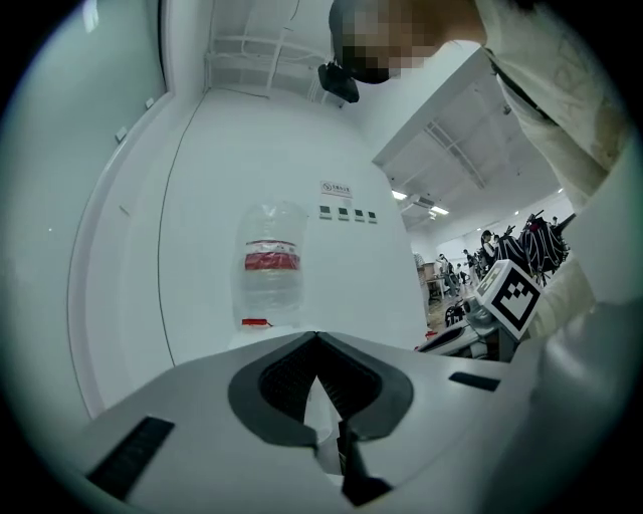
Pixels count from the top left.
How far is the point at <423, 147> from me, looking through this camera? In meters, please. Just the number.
2.59

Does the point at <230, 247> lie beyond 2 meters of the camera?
No

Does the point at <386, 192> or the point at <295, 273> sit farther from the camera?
point at <386, 192>

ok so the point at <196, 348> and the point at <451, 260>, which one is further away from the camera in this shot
point at <451, 260>

